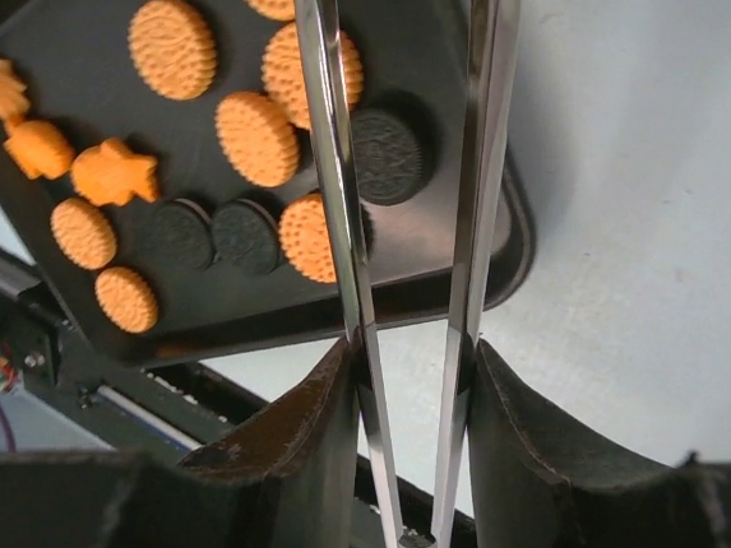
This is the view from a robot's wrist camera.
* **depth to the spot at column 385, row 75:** 0.247 m
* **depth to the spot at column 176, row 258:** 0.346 m
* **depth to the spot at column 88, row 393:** 0.488 m
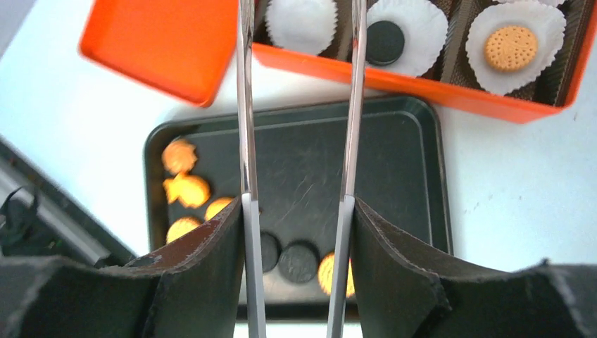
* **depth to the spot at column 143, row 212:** 0.388 m
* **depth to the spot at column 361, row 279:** 0.115 m
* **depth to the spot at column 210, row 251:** 0.083 m
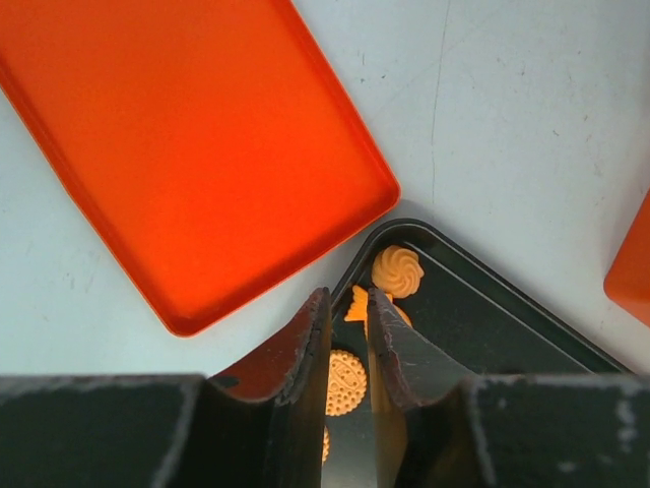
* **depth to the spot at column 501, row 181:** 0.371 m
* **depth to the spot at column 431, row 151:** 0.361 m
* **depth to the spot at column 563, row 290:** 0.376 m
